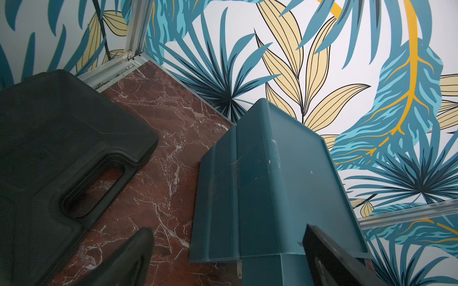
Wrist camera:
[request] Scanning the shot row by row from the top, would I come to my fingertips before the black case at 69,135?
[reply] No.
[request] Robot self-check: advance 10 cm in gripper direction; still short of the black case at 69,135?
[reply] Yes
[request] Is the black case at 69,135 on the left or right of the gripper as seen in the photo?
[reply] Hmm, left.
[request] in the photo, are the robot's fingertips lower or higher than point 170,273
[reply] In the photo, the robot's fingertips appear higher than point 170,273.
